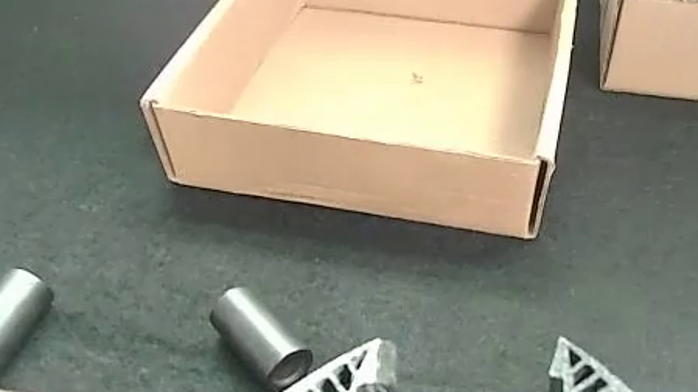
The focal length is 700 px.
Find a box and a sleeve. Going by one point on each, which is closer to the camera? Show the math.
Box: pixel (353, 176), depth ≈ 26.7 cm
Sleeve: pixel (260, 338), depth ≈ 22.6 cm
Compare the depths: 22.6 < 26.7
Closer to the camera: sleeve
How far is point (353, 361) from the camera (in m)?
0.12
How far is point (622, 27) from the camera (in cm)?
31.4
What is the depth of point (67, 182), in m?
0.29
